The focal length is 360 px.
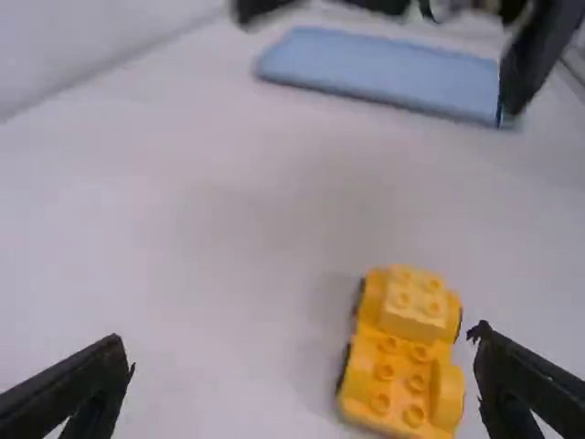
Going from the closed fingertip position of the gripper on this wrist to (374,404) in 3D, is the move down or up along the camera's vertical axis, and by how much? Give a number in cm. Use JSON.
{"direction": "down", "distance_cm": 4.9}

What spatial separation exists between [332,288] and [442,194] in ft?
0.531

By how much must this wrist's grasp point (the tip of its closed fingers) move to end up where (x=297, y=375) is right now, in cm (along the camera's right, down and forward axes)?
(-0.2, 4.9, 9.9)

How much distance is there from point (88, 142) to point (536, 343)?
1.334 feet

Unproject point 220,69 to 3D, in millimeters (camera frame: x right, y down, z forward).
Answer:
(-115, -222, 512)

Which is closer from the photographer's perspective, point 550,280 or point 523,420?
point 523,420

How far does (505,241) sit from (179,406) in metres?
0.268

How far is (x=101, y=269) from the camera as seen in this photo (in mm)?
234

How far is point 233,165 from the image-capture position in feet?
1.103

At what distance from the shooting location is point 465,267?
266 mm

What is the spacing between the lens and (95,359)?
8.0 centimetres

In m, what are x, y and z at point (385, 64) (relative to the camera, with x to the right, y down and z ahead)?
(0.138, -0.259, 0.579)

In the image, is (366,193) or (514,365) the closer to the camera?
(514,365)

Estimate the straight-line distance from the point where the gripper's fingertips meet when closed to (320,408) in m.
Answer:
0.107

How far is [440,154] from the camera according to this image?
388 mm

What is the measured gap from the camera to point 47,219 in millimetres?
263

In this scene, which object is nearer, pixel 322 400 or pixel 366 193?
pixel 322 400

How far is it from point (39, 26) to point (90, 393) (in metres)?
0.487

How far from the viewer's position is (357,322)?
197 millimetres

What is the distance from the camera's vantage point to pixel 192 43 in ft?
1.937

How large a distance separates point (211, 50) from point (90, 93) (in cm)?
22.1

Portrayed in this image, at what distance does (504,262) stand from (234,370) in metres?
0.215

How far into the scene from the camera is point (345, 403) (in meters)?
0.166

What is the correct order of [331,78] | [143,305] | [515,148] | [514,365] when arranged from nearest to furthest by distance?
1. [514,365]
2. [143,305]
3. [515,148]
4. [331,78]

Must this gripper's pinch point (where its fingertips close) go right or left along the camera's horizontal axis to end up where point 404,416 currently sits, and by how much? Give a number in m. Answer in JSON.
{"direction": "right", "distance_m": 0.047}

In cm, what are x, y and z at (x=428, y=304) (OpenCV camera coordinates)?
(6.8, 4.3, 18.8)

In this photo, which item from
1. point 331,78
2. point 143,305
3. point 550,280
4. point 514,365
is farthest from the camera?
point 331,78
